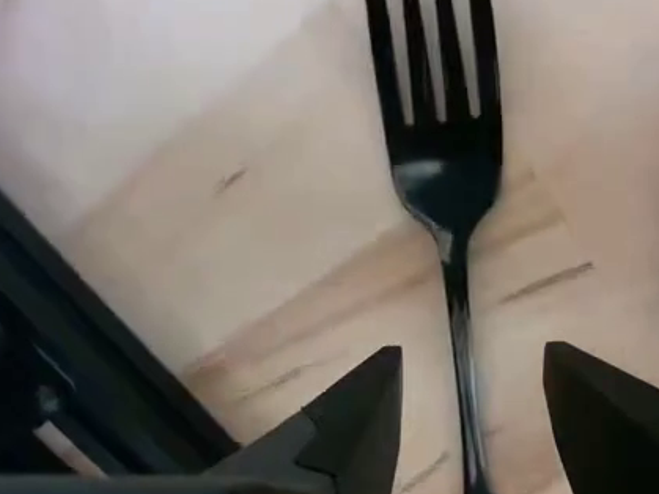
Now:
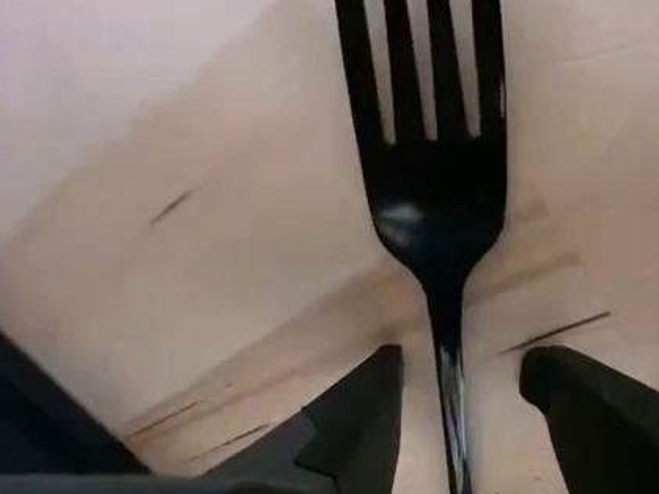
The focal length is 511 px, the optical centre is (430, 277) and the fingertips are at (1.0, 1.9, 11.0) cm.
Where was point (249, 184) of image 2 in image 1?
[293, 162]
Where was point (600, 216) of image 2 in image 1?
[579, 180]
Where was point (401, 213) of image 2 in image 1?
[420, 179]
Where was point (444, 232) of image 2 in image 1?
[450, 198]
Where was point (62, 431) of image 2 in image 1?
[135, 368]
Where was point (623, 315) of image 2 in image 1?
[603, 264]
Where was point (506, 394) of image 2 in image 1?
[510, 334]
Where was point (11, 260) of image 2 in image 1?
[99, 225]
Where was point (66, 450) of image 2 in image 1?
[141, 384]
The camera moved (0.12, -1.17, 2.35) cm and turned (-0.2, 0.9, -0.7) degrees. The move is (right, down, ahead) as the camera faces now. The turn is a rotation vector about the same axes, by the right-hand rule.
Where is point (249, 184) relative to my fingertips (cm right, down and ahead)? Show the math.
In image 1: (293, 162)
Lens distortion: small
Without the rotation = (293, 162) rotated by (0.2, -0.9, 0.7) degrees = (286, 158)
Shift in x = 286 - 249 = 37 px
Pixels from centre = 286 - 430 = -144 px
Depth = (focal length * move right - pixels from centre * move ahead) / shift = (511 * 0.12 - (-144) * 2.35) / 37 = (61.32 - (-338.4)) / 37 = 399.72 / 37 = 10.8 cm
Right of the camera = (x - centre x) * depth / focal length = (249 - 430) * 10.8 / 511 = -3.8 cm
Down from the camera = (y - centre y) * depth / focal length = (184 - 277) * 10.8 / 511 = -2.0 cm
Offset = (right, down, depth) - fingertips = (-3.8, -2.0, 10.8) - (1.0, 1.9, 11.0) = (-4.8, -3.9, -0.2) cm
Would the fingertips close on that exact spot? no
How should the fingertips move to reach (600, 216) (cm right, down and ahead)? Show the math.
In image 1: (579, 180)
Lens distortion: small
Without the rotation = (579, 180) rotated by (0.2, -0.9, 0.7) degrees = (572, 180)
Shift in y = 180 - 216 = -36 px
Pixels from centre = 180 - 277 = -97 px
Depth = (focal length * move down - pixels from centre * move ahead) / shift = (511 * (-1.17) - (-97) * 2.35) / (-36) = (-597.87 - (-227.95)) / (-36) = -369.92 / (-36) = 10.3 cm
Right of the camera = (x - centre x) * depth / focal length = (600 - 430) * 10.3 / 511 = 3.4 cm
Down from the camera = (y - centre y) * depth / focal length = (216 - 277) * 10.3 / 511 = -1.2 cm
Offset = (right, down, depth) - fingertips = (3.4, -1.2, 10.3) - (1.0, 1.9, 11.0) = (2.4, -3.1, -0.7) cm
Would the fingertips close on that exact spot? no
